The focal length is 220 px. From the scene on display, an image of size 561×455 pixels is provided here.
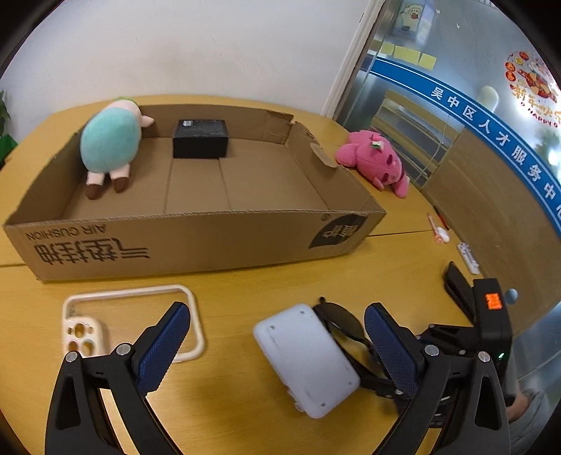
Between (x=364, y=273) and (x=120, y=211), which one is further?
(x=364, y=273)

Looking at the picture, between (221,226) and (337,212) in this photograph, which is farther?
(337,212)

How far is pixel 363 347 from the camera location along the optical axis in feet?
0.691

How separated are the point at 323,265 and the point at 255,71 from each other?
2.780 ft

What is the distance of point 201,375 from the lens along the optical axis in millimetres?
149

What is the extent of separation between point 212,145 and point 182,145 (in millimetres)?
53

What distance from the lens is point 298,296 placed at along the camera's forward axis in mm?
233

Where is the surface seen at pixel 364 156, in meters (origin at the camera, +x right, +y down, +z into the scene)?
(0.222, -0.217, 0.490)

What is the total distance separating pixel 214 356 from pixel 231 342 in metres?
0.021

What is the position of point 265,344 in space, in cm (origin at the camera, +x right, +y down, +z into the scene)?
(-1.0, 9.0, 17.2)

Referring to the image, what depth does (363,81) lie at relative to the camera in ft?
2.622

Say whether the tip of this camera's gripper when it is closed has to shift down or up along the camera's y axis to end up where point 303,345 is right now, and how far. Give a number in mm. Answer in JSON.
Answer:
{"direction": "down", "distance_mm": 59}

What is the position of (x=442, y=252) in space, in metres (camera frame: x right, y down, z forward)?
(0.415, 0.029, 0.426)

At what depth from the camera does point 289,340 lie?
176 millimetres

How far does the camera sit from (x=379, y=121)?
0.799 meters

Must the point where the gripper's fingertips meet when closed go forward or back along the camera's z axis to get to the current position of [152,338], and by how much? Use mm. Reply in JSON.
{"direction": "back", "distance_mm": 60}

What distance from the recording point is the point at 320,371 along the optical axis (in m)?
0.161

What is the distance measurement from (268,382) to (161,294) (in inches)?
5.11

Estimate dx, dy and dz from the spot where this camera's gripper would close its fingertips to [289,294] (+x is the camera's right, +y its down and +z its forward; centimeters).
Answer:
(1.3, 2.4, 10.1)

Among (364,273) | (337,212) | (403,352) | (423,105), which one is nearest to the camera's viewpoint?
(403,352)

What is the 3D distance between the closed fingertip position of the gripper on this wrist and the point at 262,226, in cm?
7.5

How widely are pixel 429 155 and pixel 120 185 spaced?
0.921 metres

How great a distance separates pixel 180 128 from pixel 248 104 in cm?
51.4

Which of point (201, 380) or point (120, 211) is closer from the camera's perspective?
point (201, 380)

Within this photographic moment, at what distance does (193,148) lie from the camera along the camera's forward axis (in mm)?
327

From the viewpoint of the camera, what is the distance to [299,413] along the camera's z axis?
0.148m

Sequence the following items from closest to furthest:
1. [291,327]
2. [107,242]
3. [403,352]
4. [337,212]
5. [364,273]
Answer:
1. [403,352]
2. [107,242]
3. [291,327]
4. [337,212]
5. [364,273]
